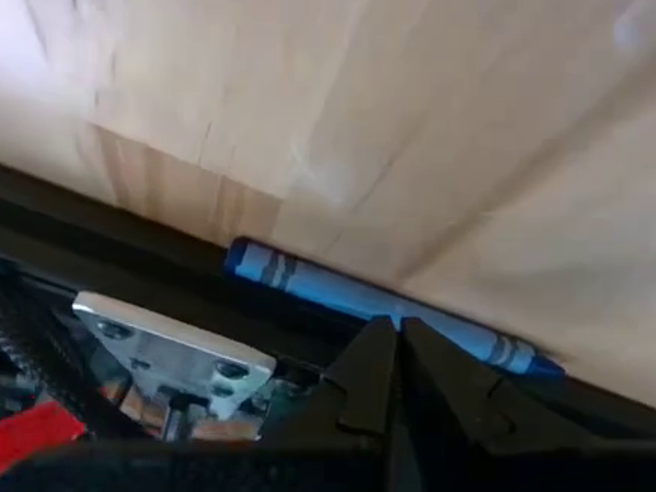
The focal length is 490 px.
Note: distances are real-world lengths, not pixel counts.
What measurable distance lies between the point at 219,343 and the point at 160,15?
0.074 meters

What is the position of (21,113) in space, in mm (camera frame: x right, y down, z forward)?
(-59, -26, 97)

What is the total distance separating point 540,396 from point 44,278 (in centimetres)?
12.9

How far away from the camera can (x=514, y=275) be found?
98 mm

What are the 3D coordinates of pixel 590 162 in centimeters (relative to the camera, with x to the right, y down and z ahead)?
(3.6, -1.1, 6.5)

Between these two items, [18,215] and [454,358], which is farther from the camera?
[18,215]

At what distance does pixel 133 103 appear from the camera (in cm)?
8.4

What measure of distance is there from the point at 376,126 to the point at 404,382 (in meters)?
0.049

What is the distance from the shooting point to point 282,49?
0.208 feet

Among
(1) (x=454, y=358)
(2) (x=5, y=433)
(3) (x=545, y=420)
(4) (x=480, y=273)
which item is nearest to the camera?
(3) (x=545, y=420)

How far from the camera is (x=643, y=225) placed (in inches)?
2.87

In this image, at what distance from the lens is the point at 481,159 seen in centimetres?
7.1

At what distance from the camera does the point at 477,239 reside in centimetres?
9.0

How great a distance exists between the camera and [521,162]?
0.225 feet

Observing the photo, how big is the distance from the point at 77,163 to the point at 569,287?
0.108 metres

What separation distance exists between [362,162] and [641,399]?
0.401 ft

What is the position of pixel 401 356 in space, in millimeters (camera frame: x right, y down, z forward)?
(14, 21, 92)

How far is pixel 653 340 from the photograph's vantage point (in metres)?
0.105

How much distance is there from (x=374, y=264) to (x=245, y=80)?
0.055 meters

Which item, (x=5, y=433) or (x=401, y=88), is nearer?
(x=401, y=88)

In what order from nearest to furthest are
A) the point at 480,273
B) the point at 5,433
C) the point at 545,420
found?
1. the point at 545,420
2. the point at 480,273
3. the point at 5,433

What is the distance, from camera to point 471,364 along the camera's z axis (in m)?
0.078
